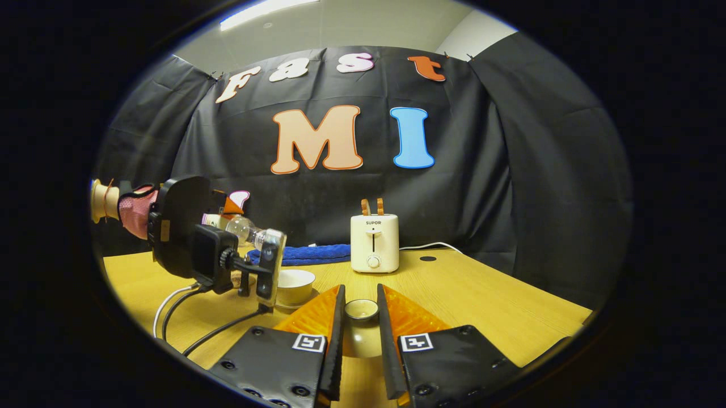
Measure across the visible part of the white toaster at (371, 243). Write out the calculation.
True size ≈ 12.5 cm
Opposite edges: (350, 243), (398, 243)
Apparent size = 398 - 350 = 48 px
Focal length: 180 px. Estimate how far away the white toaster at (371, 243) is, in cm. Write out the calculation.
Depth = focal length * true size / apparent size = 180 * 12.5 / 48 = 46.9 cm
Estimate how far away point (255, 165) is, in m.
0.71
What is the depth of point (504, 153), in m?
0.56
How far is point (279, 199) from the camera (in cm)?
72.5
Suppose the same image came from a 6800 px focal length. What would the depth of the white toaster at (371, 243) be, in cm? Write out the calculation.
Depth = focal length * true size / apparent size = 6800 * 12.5 / 48 = 1770.8 cm
